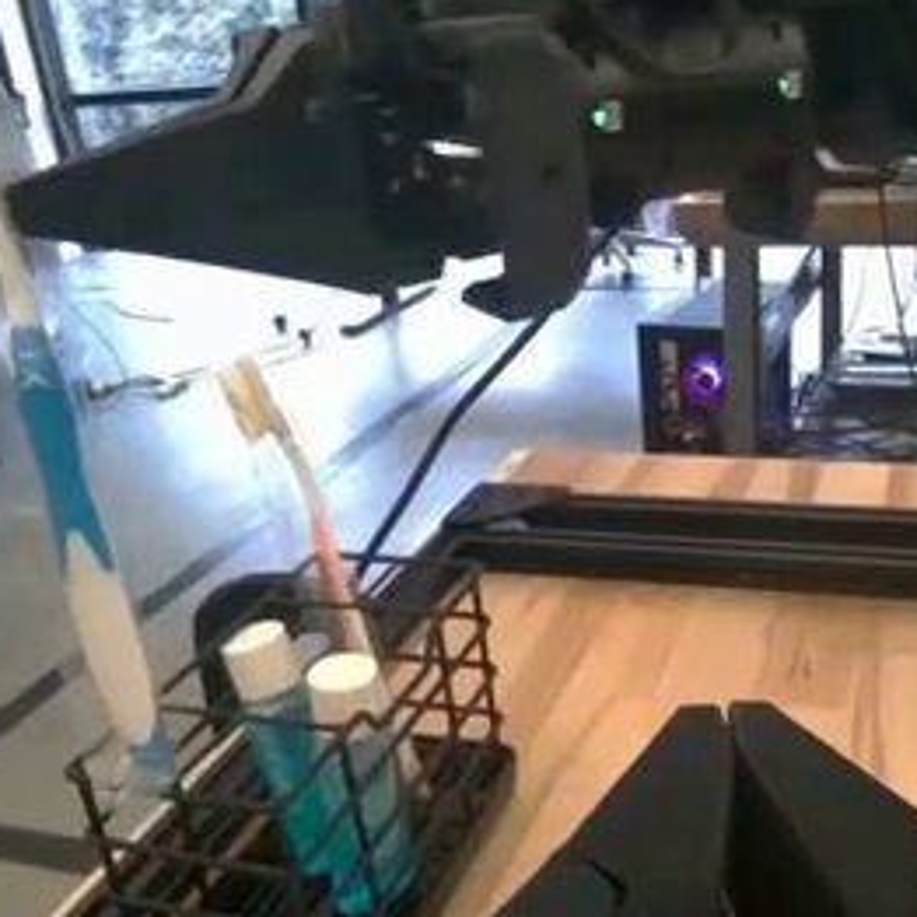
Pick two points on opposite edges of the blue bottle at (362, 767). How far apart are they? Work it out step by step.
Real size ≈ 8.7 cm
Edge pixels: (346, 652), (381, 901)
Size in the image = √((381 - 346)² + (901 - 652)²) = 251 px
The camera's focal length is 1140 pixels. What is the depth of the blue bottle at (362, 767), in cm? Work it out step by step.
Distance = focal length × real size / size in the image = 1140 × 8.7 / 251 = 39.5 cm
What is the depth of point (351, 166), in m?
0.268
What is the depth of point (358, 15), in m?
0.256
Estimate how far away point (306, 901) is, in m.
0.382
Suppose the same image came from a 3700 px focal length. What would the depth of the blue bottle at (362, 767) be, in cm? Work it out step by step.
Distance = focal length × real size / size in the image = 3700 × 8.7 / 251 = 128.2 cm
